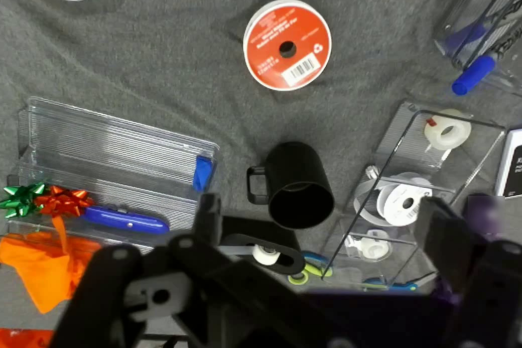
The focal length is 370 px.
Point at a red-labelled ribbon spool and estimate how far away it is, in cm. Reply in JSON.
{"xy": [286, 67], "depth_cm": 43.4}
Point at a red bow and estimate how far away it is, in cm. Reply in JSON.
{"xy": [63, 201], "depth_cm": 48.7}
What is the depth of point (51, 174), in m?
0.494
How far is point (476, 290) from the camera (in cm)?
8.9
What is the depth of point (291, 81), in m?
0.444
